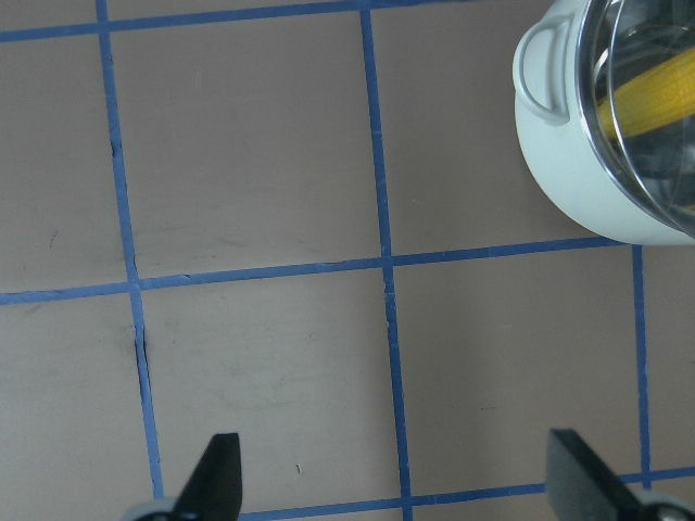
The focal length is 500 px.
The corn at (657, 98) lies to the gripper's right.
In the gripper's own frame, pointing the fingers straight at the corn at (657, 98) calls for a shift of 22.1 cm right and 15.8 cm up.
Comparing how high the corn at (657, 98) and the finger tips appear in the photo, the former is higher.
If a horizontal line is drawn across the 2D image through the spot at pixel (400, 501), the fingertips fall above it.
